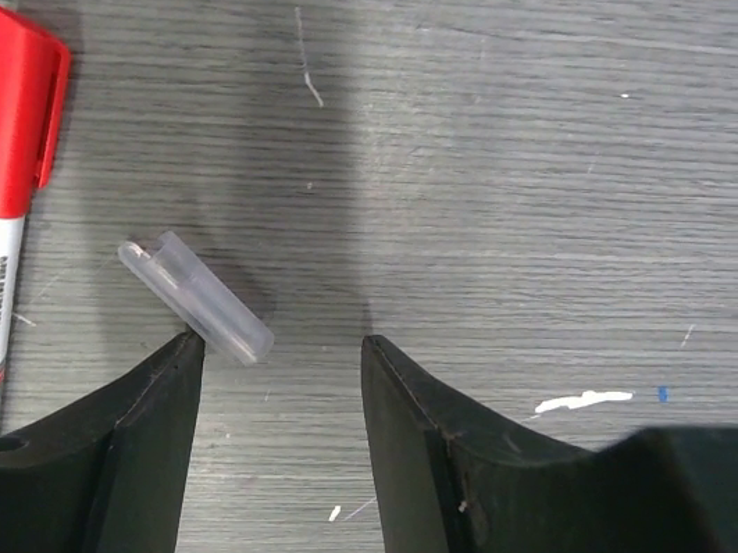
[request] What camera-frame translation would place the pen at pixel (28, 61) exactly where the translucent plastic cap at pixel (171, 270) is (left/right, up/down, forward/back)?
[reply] 2.0 centimeters to the right; 3.9 centimeters down; 3.4 centimeters forward
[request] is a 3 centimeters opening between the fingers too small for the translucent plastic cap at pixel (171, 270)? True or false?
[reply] false
